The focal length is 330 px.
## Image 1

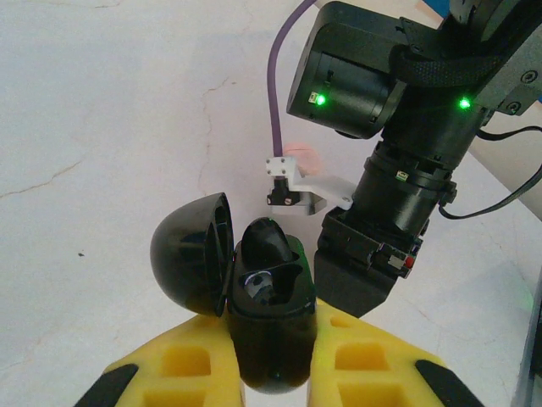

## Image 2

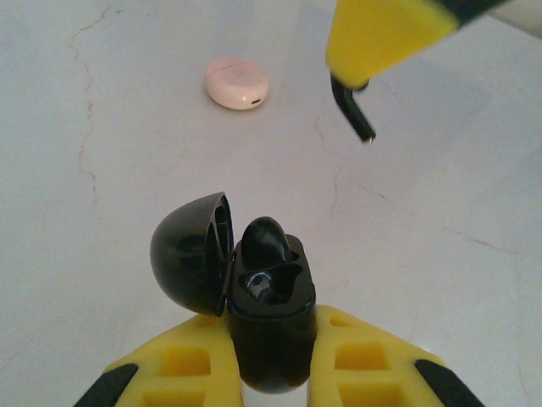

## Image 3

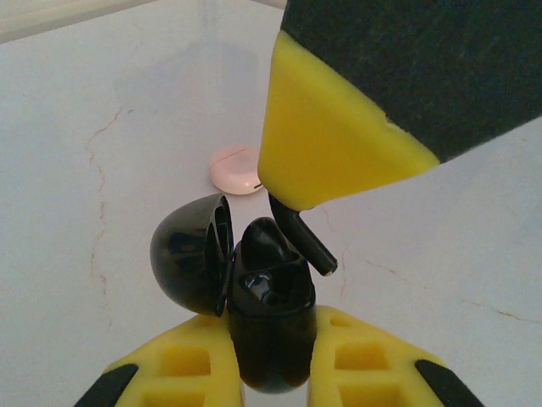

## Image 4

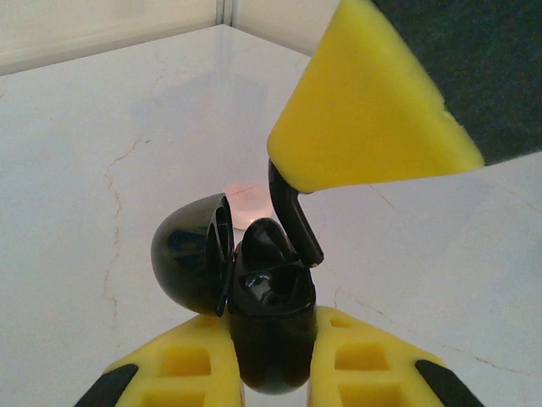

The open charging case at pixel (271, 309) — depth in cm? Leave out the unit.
6.9
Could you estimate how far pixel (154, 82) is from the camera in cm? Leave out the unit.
46.3
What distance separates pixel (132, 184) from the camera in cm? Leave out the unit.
30.8
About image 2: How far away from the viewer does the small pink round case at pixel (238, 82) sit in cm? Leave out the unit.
24.7
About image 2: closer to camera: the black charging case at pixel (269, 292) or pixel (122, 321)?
black charging case at pixel (269, 292)
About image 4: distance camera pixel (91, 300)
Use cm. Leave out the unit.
22.1
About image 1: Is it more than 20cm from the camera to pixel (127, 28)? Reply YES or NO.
YES.
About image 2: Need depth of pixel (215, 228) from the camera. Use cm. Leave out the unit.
8.4
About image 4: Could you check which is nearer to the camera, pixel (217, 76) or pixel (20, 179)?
pixel (20, 179)
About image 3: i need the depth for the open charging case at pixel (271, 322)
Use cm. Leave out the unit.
6.6
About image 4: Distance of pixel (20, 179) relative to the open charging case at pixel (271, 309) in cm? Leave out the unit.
31.7
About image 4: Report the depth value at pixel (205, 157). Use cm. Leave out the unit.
35.6
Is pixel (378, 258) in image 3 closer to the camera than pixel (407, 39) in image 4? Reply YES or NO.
NO.
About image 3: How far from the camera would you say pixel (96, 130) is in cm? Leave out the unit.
30.7
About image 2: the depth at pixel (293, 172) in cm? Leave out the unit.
23.2
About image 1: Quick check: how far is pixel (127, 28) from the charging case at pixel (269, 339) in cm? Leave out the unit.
45.6
